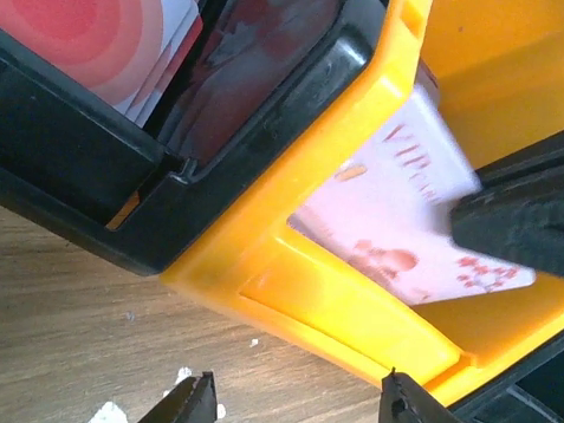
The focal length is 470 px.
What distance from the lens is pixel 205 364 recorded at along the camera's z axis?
0.461 ft

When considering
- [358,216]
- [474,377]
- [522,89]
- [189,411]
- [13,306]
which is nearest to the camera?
[189,411]

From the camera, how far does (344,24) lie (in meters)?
0.082

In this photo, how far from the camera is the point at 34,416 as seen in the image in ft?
0.356

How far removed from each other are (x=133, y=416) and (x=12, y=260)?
5.2 cm

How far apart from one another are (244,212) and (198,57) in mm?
64

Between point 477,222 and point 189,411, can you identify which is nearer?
point 189,411

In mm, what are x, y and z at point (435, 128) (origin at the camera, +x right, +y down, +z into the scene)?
(36, -20, 110)

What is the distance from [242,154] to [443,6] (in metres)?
0.171

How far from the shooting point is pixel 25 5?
0.110 metres

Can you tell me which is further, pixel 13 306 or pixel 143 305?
pixel 143 305

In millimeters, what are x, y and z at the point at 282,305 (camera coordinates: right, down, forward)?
(0, 24, 118)

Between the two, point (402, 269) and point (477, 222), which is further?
point (402, 269)

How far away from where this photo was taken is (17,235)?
113 mm

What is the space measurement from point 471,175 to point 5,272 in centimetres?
11.9

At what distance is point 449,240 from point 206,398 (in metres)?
0.086

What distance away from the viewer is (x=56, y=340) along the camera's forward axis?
114 mm

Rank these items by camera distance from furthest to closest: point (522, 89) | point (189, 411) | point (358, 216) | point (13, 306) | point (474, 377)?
1. point (522, 89)
2. point (474, 377)
3. point (358, 216)
4. point (13, 306)
5. point (189, 411)

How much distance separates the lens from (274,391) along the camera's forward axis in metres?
0.156

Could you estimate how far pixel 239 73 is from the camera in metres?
0.107

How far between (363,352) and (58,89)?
10.8cm

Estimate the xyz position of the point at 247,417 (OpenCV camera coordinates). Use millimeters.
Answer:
(-11, 67, 147)

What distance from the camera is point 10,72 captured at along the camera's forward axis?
0.078 meters
